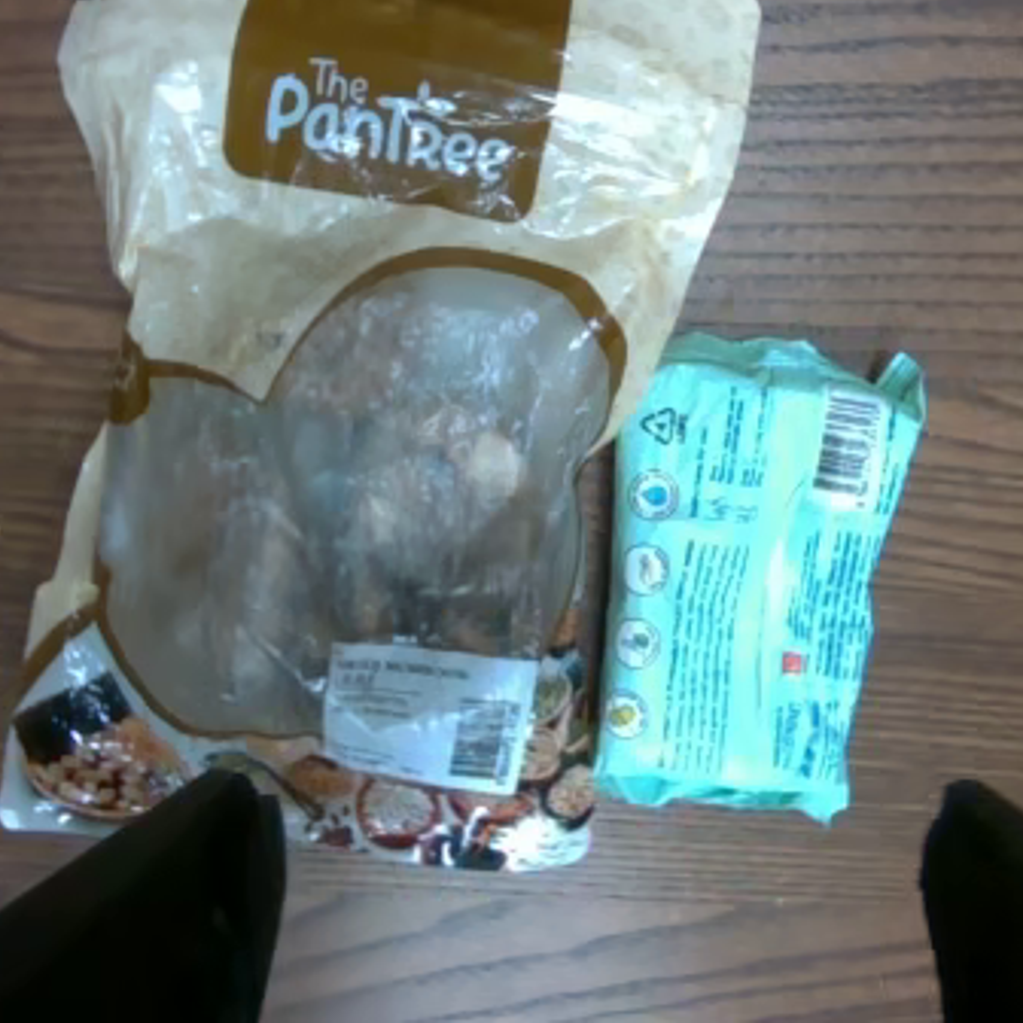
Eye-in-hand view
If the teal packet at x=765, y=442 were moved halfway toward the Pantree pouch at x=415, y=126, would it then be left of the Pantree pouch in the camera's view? no
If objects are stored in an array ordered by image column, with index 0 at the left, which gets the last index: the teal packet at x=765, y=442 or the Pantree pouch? the teal packet
